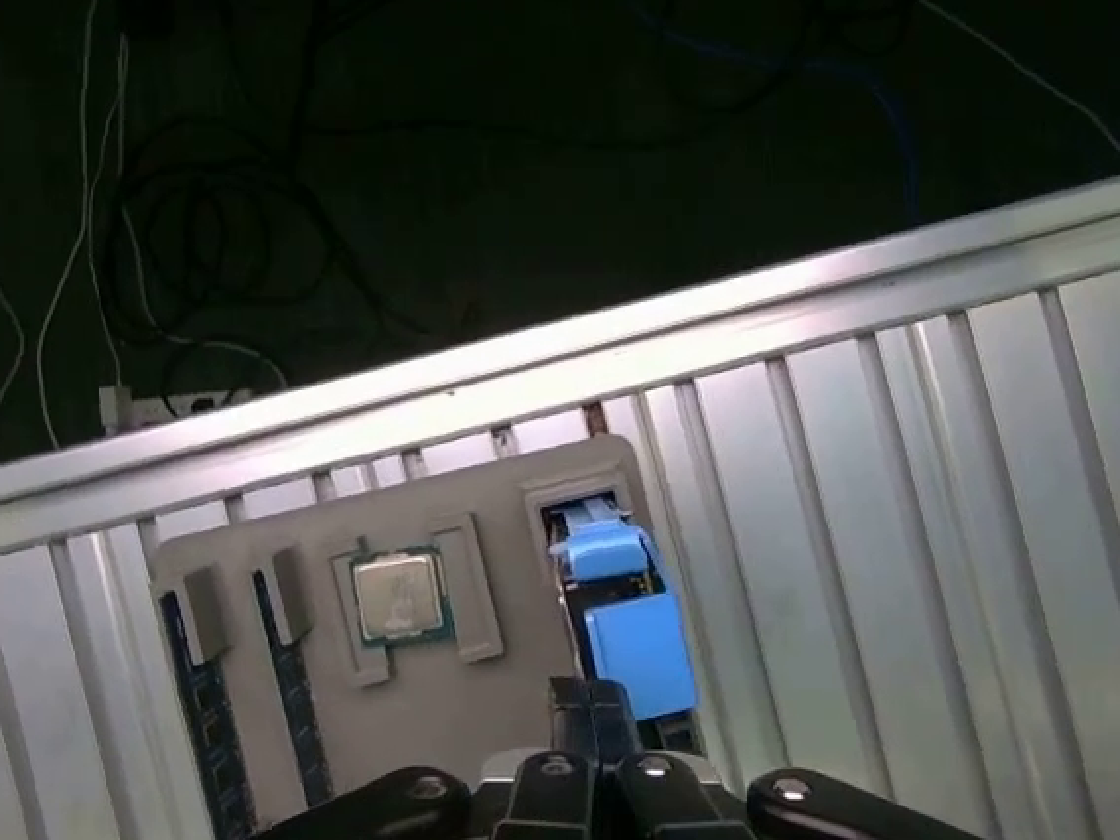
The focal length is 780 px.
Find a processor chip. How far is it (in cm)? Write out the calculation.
Position in the image: (403, 606)
Opposite edges: (393, 553), (407, 640)
Span in pixels = sqrt((407 - 393)**2 + (640 - 553)**2) = 88 px
Real span ~ 3.6 cm
Depth = focal length * real span / span in pixels = 780 * 3.6 / 88 = 31.9 cm
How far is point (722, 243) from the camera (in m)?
1.157
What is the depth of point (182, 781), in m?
0.333
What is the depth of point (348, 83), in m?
1.164
